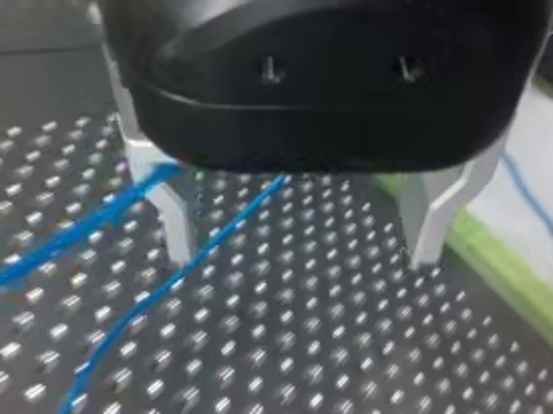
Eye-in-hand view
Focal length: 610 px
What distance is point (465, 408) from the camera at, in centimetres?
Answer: It's about 30.0cm away.
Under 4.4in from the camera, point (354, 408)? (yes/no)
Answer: no
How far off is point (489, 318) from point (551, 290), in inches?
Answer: About 2.9in, straight-line.
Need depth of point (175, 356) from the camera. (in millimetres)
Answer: Depth: 255mm.
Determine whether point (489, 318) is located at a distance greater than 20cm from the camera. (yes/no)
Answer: yes
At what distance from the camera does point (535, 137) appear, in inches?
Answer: About 24.5in from the camera.
